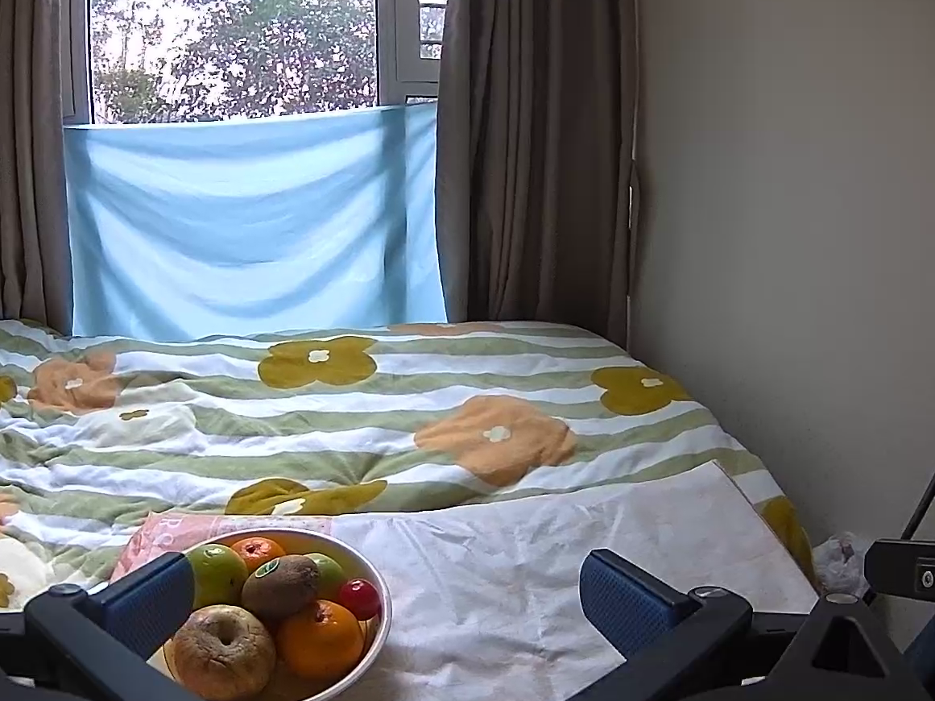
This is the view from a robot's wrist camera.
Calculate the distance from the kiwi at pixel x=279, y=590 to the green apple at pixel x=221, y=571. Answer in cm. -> 5.1 centimeters
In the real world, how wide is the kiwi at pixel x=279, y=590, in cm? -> 3.9 centimeters
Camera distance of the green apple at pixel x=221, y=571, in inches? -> 16.3 inches
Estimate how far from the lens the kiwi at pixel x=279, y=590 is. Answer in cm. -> 39.5 centimeters
